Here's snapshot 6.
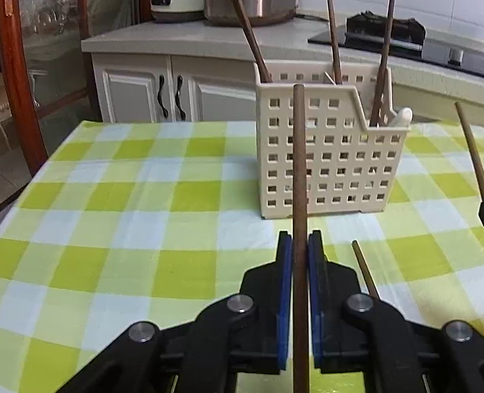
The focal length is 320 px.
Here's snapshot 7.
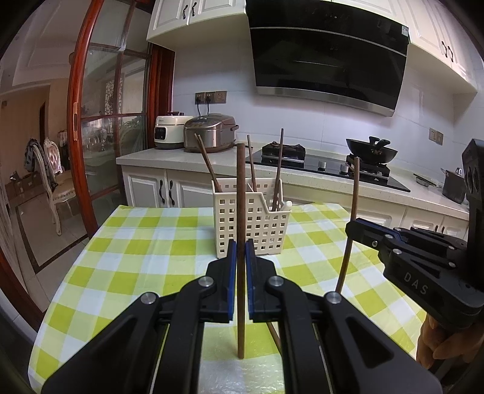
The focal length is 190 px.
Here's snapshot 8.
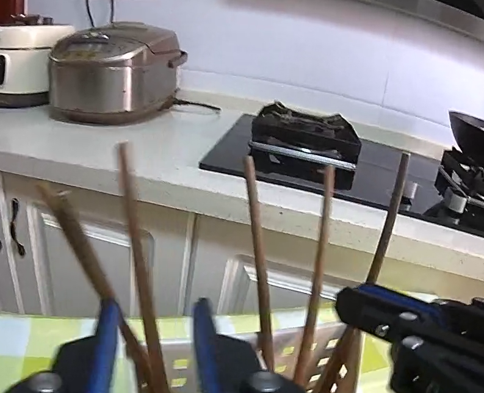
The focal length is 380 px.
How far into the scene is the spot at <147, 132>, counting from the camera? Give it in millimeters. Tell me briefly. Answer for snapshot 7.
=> Roughly 1286 mm.
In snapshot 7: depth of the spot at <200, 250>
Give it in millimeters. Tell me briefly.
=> It's roughly 391 mm from the lens.
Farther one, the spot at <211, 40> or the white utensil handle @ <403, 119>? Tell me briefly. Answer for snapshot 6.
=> Farther: the spot at <211, 40>
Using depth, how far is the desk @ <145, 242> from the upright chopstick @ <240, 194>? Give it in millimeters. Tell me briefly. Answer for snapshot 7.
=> 368 mm
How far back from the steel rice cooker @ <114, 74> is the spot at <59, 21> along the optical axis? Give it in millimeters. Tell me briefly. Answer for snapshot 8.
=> Just about 330 mm.
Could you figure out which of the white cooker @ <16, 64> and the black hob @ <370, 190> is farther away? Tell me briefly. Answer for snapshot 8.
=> The farther one is the white cooker.
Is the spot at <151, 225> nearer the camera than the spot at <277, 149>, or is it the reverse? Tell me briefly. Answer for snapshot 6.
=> The spot at <277, 149>, by the look of it.
